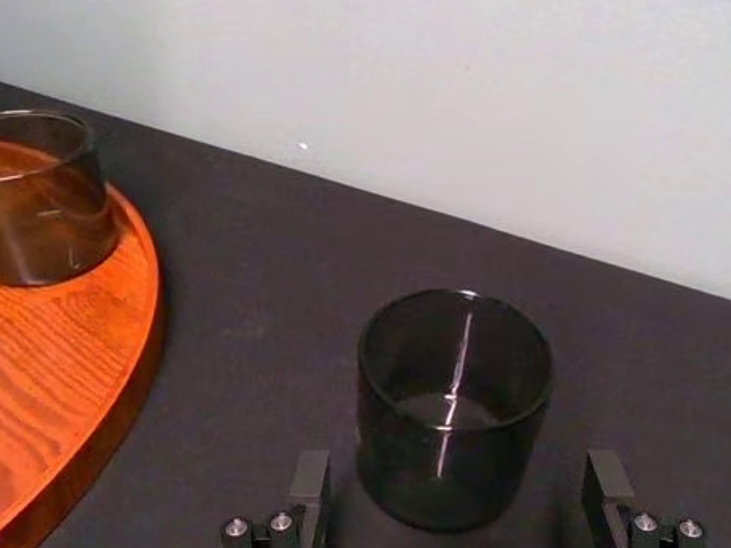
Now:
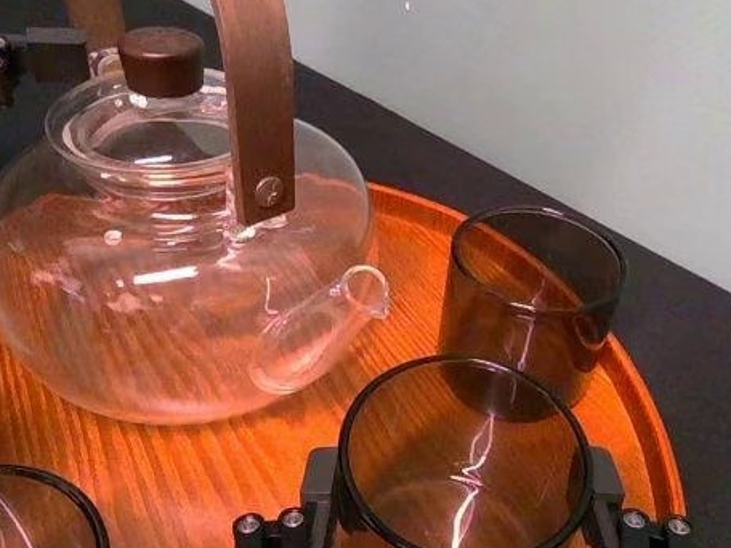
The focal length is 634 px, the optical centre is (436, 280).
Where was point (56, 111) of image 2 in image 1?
out of view
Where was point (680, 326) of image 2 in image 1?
[215, 193]
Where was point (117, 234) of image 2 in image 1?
out of view
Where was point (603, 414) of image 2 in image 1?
[121, 264]
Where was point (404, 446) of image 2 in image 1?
out of view
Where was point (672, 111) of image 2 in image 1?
[182, 22]
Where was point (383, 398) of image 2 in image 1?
out of view
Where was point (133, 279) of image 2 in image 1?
out of view
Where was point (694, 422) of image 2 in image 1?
[208, 255]
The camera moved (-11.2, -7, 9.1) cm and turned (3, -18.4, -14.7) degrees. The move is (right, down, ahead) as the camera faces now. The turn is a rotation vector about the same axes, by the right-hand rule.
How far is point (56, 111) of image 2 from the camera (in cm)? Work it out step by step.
In image 1: out of view, so can't triangulate
Depth by eye ≈ 20.6 cm
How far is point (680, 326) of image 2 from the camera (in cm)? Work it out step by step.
In image 1: (215, 193)
Lens distortion: small
With the camera's turn undone = (215, 193) rotated by (-3, 18.4, 14.7) degrees = (449, 205)
Parallax in x = 449 - 680 = -231 px
Pixels from centre = 449 - 436 = 13 px
Depth = (focal length · move right - pixels from centre · move ahead) / parallax = (634 · (-11.2) - 13 · 9.1) / (-231) = (-7100.8 - 118.3) / (-231) = -7219.1 / (-231) = 31.3 cm
